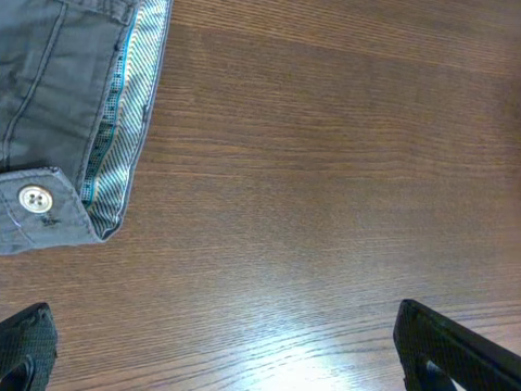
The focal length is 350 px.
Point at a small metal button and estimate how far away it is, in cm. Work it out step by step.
Position in the image: (35, 196)
Endpoints: (18, 199), (52, 199)
Apparent span = 52 − 18 = 34 px
True span ≈ 1.6 cm
Distance = focal length × true span / apparent span = 350 × 1.6 / 34 = 16.5 cm
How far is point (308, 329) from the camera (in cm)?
30.1
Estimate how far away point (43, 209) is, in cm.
17.1
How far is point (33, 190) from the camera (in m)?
0.166
